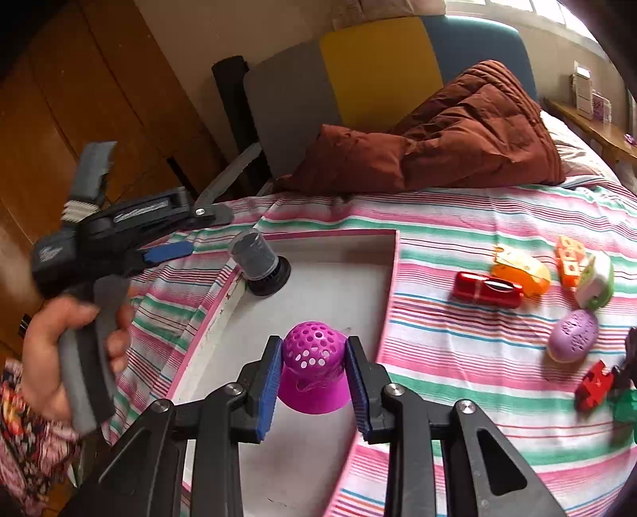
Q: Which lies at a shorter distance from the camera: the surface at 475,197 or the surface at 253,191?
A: the surface at 475,197
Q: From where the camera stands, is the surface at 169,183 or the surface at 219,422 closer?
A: the surface at 219,422
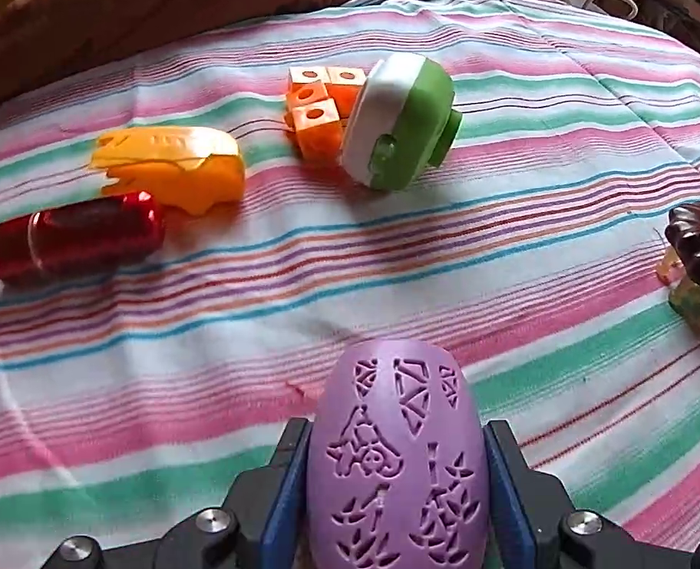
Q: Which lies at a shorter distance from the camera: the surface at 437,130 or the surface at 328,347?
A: the surface at 328,347
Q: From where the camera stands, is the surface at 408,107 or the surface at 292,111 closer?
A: the surface at 408,107
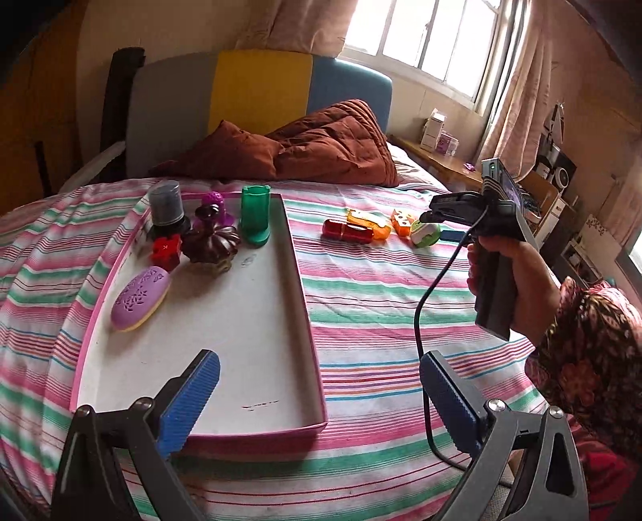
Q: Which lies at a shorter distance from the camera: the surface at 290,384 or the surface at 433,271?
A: the surface at 290,384
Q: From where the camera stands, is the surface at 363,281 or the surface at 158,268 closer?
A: the surface at 158,268
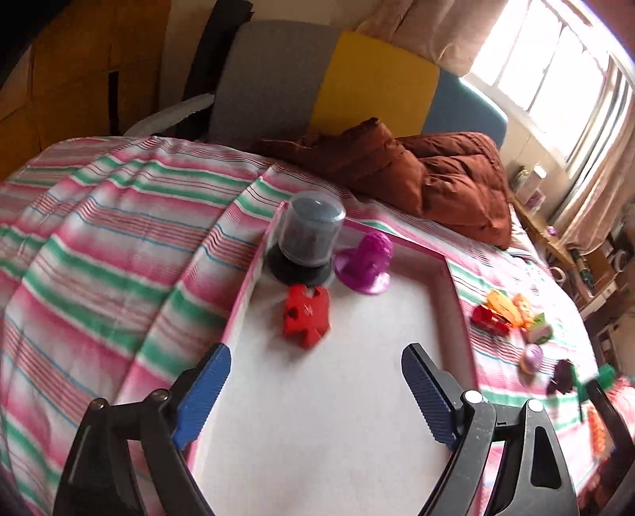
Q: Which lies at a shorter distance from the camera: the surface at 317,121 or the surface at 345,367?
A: the surface at 345,367
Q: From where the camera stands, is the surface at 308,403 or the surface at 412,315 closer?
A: the surface at 308,403
